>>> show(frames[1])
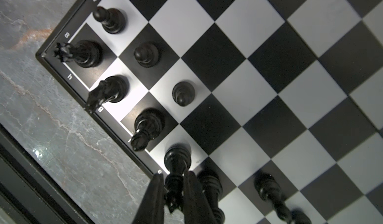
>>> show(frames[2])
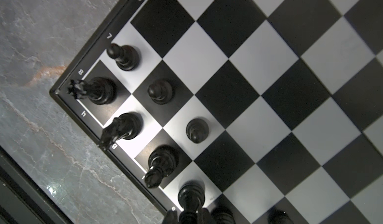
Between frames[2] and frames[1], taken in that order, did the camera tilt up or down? down
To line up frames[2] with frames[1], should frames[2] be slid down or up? up
